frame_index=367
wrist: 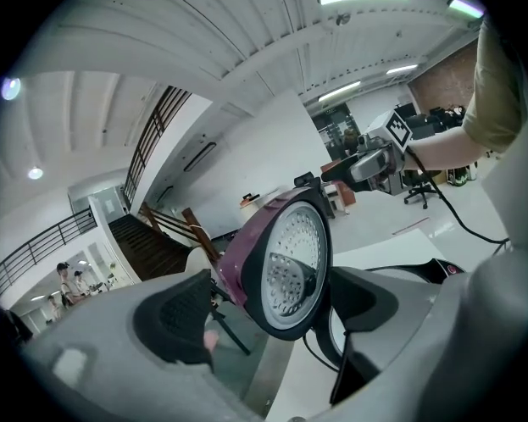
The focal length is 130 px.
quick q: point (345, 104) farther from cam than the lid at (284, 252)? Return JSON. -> {"estimate": true}
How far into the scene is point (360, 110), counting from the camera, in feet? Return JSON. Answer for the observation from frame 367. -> {"estimate_ft": 9.3}
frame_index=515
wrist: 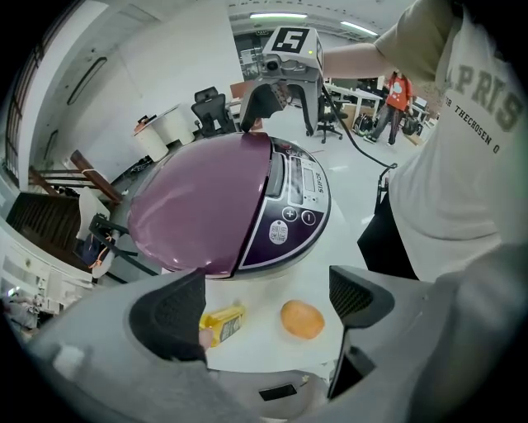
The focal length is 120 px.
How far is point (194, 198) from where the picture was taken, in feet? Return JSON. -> {"estimate_ft": 0.4}
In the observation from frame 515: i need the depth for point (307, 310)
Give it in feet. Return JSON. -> {"estimate_ft": 0.6}
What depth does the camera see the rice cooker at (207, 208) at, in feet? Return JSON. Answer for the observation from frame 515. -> {"estimate_ft": 0.4}
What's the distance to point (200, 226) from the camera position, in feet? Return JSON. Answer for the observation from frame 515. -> {"estimate_ft": 0.4}
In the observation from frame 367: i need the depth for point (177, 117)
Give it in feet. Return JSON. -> {"estimate_ft": 5.3}
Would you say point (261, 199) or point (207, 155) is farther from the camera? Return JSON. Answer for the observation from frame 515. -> {"estimate": "point (207, 155)"}
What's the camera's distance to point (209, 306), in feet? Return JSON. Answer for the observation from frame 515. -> {"estimate_ft": 0.8}
